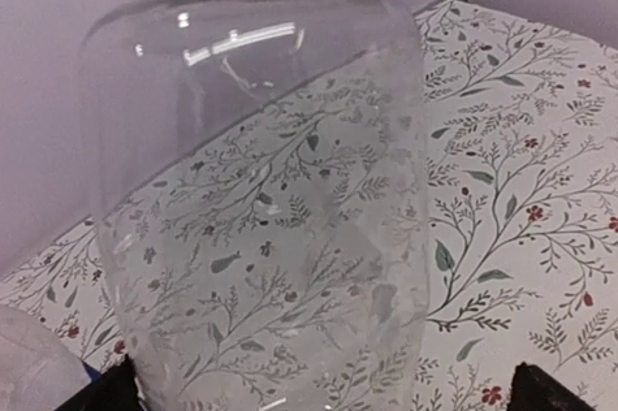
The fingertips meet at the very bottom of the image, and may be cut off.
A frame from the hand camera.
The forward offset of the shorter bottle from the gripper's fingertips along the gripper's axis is 3.4 centimetres.
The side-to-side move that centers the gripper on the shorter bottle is 14.0 centimetres to the left.
